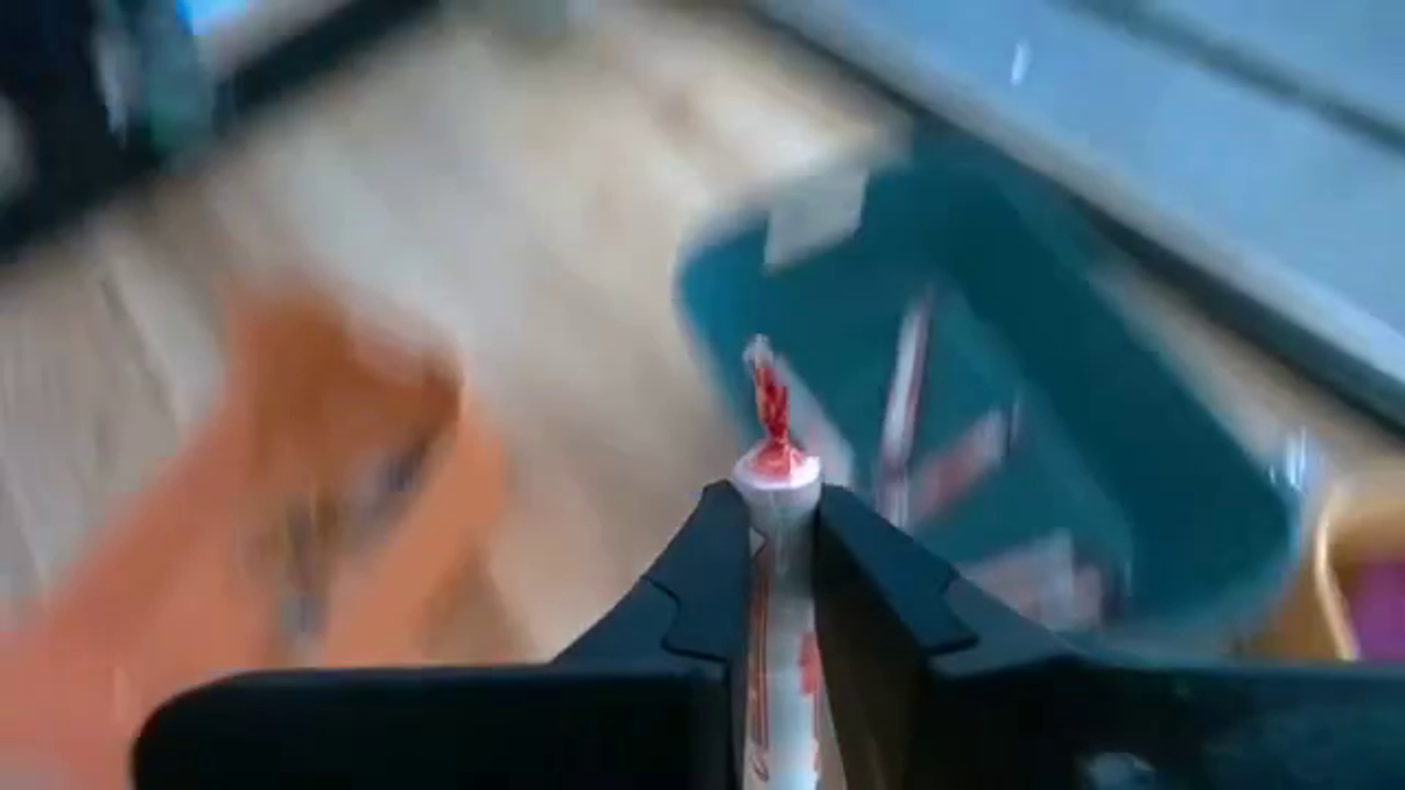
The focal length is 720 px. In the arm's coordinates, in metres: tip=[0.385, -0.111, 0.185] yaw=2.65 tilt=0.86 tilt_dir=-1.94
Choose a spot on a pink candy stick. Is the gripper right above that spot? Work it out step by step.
Pink candy stick: pixel (767, 475)
Where the gripper would land: (785, 518)
Offset right in the picture ≈ -0.002 m
Offset up in the picture ≈ 0.001 m
Picture right, in the arm's axes = (cos(yaw), sin(yaw)) = (cos(2.65), sin(2.65)) = (-0.882, 0.472)
Picture up, in the arm's axes = (-sin(yaw), cos(yaw)) = (-0.472, -0.882)
Move = offset right · picture right + offset up · picture up = -0.002 · (-0.882, 0.472) + 0.001 · (-0.472, -0.882) = (0.001, -0.002) m
Target = tip + move = (0.385, -0.111) + (0.001, -0.002) = (0.386, -0.113) m
Length of the move = √(0.001² + (-0.002)²) = 0.002 m
Lined up (within 0.02 m)? 0.002 < 0.02, so yes
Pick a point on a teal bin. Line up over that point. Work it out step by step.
Teal bin: pixel (999, 418)
Where the gripper would land: (785, 518)
Offset right in the picture ≈ 0.087 m
Offset up in the picture ≈ 0.104 m
Picture right, in the arm's axes = (cos(yaw), sin(yaw)) = (cos(2.65), sin(2.65)) = (-0.882, 0.472)
Picture up, in the arm's axes = (-sin(yaw), cos(yaw)) = (-0.472, -0.882)
Move = offset right · picture right + offset up · picture up = 0.087 · (-0.882, 0.472) + 0.104 · (-0.472, -0.882) = (-0.126, -0.051) m
Target = tip + move = (0.385, -0.111) + (-0.126, -0.051) = (0.259, -0.162) m
Length of the move = √((-0.126)² + (-0.051)²) = 0.136 m
Already lined up (within 0.02 m)? 0.136 ≥ 0.02, so no
